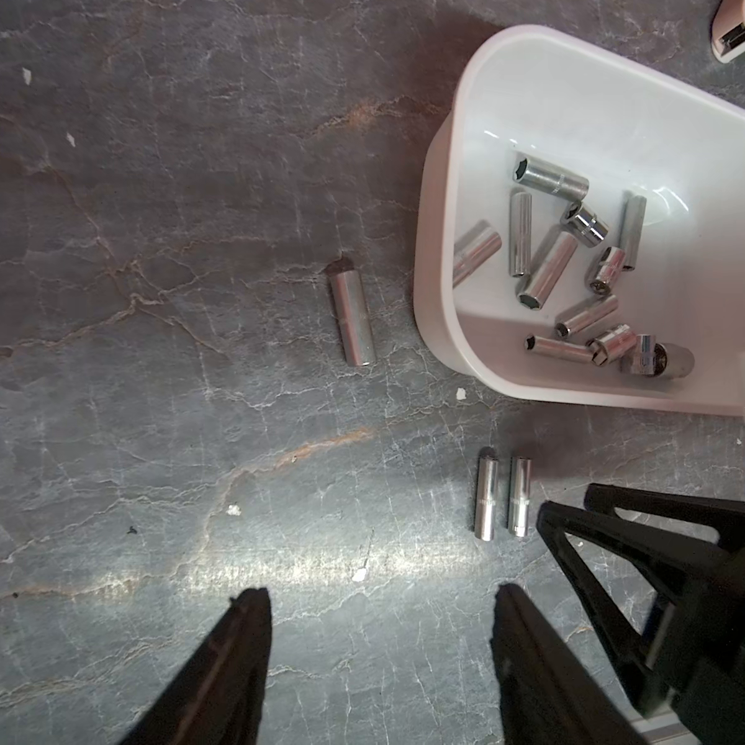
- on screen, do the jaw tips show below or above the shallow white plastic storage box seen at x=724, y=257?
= below
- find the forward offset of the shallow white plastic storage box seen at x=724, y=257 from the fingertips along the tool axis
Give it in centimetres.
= 23.5
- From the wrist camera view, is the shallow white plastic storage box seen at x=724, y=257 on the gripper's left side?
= no
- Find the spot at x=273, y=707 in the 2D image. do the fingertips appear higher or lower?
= higher
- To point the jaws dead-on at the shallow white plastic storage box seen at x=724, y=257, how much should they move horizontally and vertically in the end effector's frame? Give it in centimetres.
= right 24.4 / up 2.1
